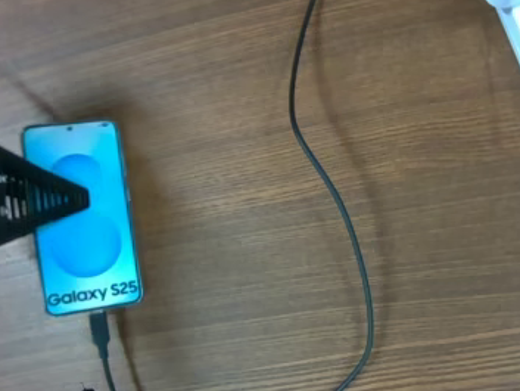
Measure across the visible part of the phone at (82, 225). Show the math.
Physical size ≈ 14.2 cm
Opposite edges: (68, 123), (95, 309)
Size in the image = √((95 - 68)² + (309 - 123)²) = 188 px
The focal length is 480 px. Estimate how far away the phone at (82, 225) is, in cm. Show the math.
Depth = focal length × physical size / size in the image = 480 × 14.2 / 188 = 36.3 cm
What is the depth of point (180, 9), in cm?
37.9
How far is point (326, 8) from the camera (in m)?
0.36
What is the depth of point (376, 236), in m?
0.35
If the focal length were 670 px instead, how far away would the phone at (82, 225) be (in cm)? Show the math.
Depth = focal length × physical size / size in the image = 670 × 14.2 / 188 = 50.6 cm
